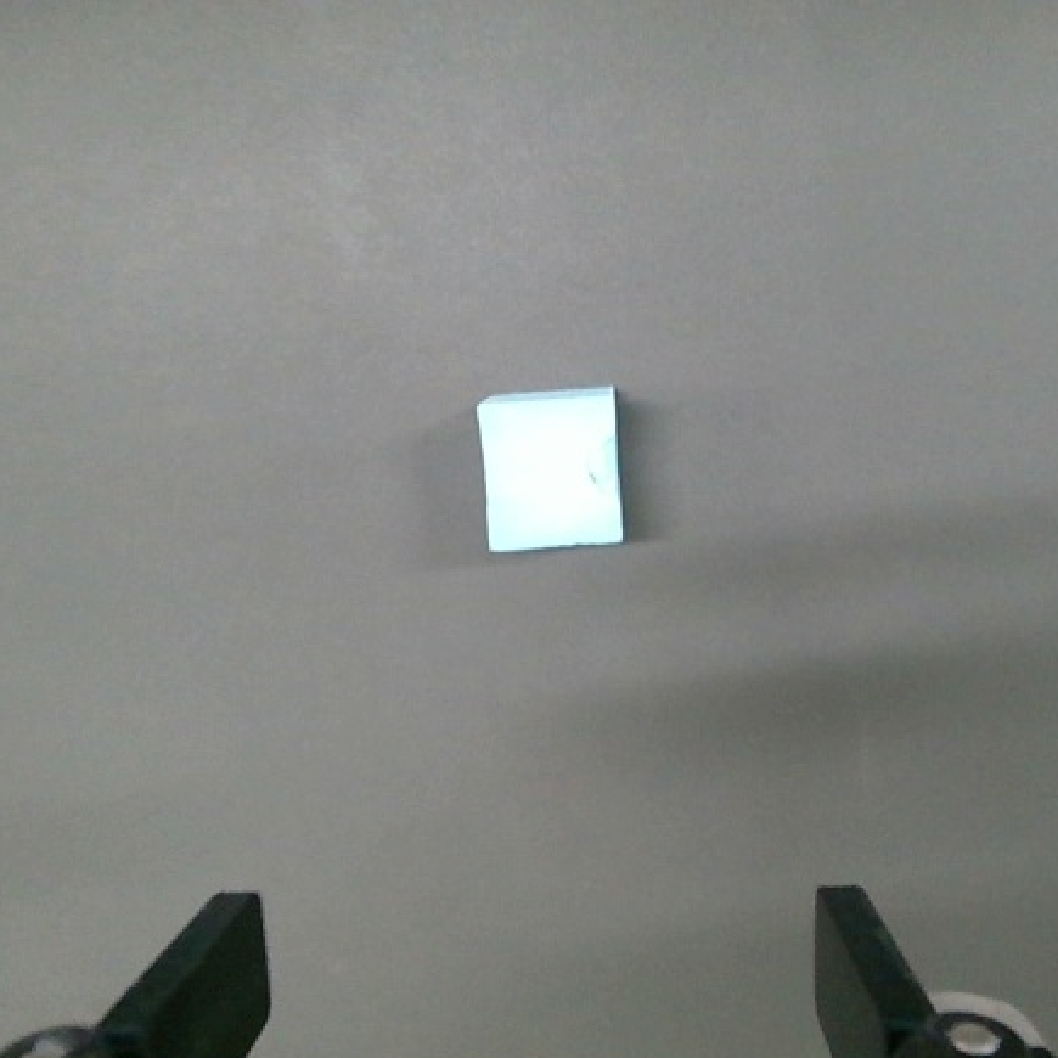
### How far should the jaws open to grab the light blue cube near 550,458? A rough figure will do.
Approximately 6 centimeters

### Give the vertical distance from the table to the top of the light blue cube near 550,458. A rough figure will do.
Approximately 5 centimeters

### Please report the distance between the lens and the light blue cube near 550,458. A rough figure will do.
Approximately 40 centimeters

